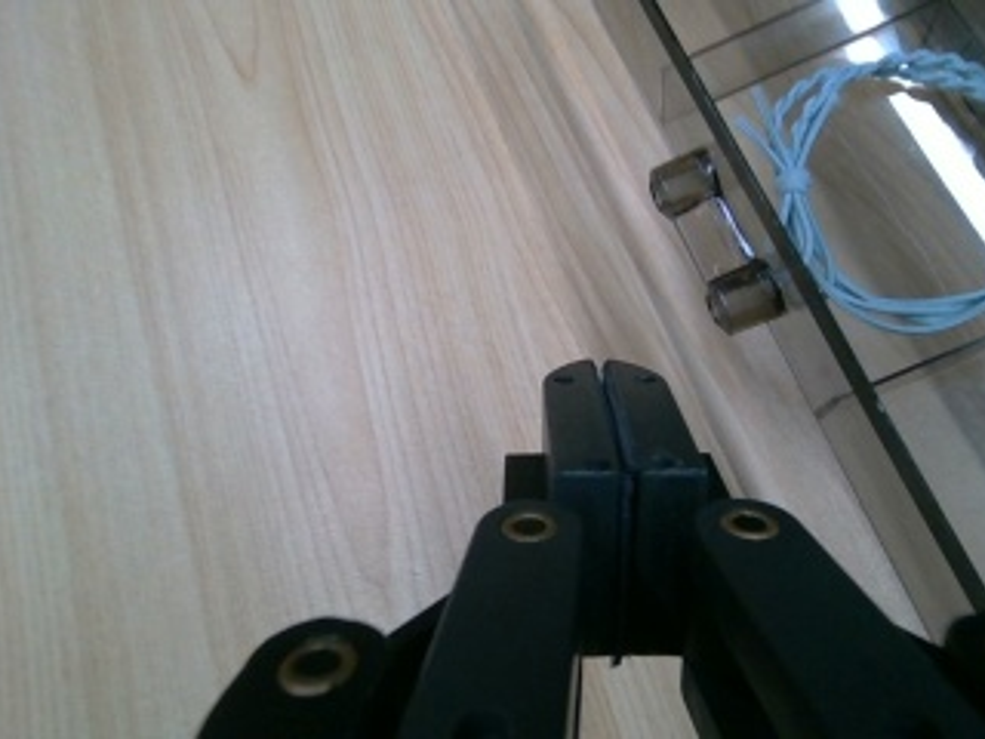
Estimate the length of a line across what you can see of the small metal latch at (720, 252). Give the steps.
Real size ≈ 3.3 cm
Endpoints: (674, 162), (756, 321)
Size in pixels = √((756 - 674)² + (321 - 162)²) = 179 px
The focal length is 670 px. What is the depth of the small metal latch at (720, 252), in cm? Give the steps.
Distance from the camera = focal length × real size / size in pixels = 670 × 3.3 / 179 = 12.4 cm
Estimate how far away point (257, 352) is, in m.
0.161
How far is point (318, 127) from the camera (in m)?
0.180
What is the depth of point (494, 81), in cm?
18.2
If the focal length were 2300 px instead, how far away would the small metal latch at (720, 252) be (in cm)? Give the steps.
Distance from the camera = focal length × real size / size in pixels = 2300 × 3.3 / 179 = 42.4 cm
